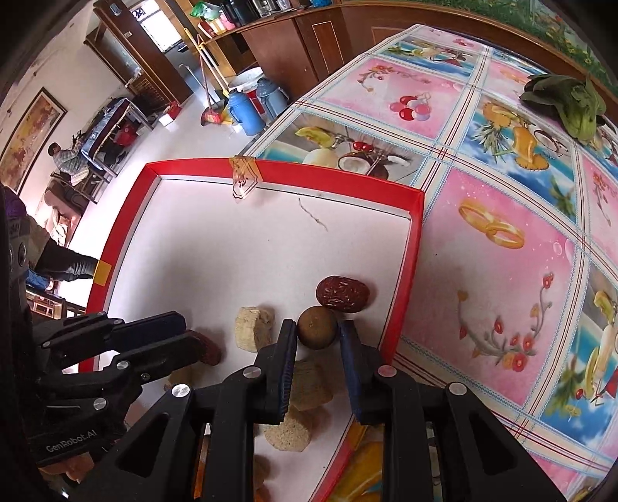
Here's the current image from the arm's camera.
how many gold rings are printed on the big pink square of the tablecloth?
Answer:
two
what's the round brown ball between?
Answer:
the black gripper's two fingers
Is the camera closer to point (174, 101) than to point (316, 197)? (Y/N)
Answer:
N
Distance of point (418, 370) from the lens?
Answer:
approximately 11.5 centimetres
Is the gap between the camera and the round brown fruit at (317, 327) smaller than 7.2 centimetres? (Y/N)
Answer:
N
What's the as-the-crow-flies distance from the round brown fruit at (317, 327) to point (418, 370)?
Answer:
approximately 6.3 centimetres
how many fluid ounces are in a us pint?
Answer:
16 fluid ounces
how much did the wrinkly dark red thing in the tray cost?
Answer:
can't tell from the photo
